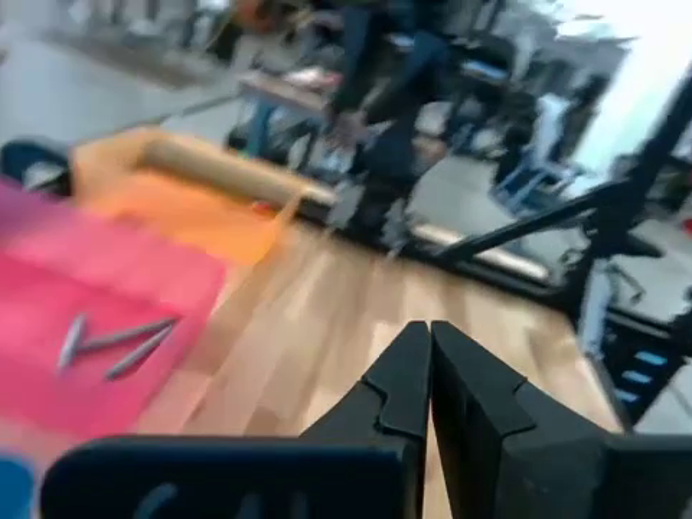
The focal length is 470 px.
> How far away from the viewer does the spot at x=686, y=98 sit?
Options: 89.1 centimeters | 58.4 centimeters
58.4 centimeters
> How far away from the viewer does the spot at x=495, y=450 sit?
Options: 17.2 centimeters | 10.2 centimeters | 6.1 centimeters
6.1 centimeters
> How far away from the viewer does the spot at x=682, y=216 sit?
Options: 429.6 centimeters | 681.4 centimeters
429.6 centimeters
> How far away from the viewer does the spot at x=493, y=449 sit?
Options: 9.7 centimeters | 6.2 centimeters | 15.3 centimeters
6.2 centimeters
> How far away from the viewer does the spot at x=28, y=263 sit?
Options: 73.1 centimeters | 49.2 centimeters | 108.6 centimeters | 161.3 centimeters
49.2 centimeters
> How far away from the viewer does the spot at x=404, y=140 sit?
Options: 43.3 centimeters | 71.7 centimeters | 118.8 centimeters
71.7 centimeters
